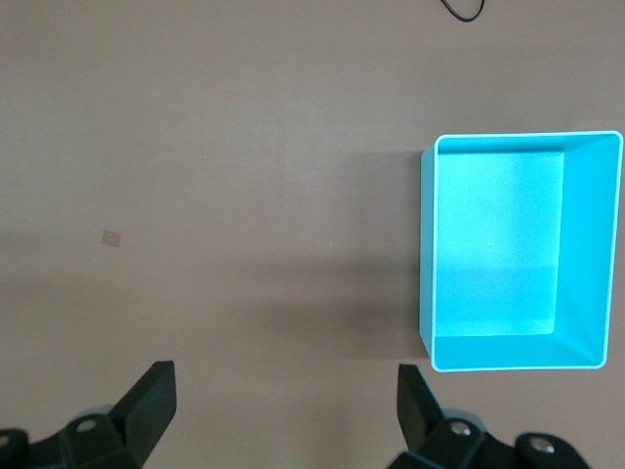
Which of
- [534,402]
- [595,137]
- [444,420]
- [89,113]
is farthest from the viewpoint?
[534,402]

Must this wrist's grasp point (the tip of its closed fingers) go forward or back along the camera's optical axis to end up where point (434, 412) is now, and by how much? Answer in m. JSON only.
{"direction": "back", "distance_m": 0.049}

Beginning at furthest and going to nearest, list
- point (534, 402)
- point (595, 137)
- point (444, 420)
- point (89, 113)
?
point (534, 402) → point (89, 113) → point (595, 137) → point (444, 420)

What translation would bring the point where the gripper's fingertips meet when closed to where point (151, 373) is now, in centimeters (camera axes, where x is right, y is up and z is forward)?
(-4.9, 1.0, -2.7)

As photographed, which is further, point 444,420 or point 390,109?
point 390,109

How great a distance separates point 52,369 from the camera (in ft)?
2.076

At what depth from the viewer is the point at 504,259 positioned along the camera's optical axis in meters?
0.597

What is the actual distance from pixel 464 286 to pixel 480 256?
0.055 m

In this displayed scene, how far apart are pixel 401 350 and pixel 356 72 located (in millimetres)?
444

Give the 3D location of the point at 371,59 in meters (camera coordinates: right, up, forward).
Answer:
(0.085, 0.266, 0.566)

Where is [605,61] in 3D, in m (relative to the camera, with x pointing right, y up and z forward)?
(0.435, 0.262, 0.561)

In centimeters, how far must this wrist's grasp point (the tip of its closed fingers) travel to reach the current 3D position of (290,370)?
49.1

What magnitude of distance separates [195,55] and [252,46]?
87 mm

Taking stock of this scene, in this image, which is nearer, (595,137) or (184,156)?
(595,137)

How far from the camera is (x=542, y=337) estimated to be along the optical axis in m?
0.601

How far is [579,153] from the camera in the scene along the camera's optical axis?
545 mm

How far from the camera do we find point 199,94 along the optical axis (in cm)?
57.6

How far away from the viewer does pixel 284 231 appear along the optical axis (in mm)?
599

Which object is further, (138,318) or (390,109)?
(138,318)

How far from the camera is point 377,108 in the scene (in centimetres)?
57.5

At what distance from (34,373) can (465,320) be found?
725 mm

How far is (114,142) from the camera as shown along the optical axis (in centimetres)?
58.7

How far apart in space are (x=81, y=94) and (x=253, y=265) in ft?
1.229

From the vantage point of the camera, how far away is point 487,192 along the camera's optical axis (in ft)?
1.922

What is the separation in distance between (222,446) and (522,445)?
663mm

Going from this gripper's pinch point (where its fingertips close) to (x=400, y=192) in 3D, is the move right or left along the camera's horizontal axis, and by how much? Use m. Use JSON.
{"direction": "right", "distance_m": 0.145}

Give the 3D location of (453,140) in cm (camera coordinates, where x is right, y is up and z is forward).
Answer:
(18.3, 12.7, 49.8)
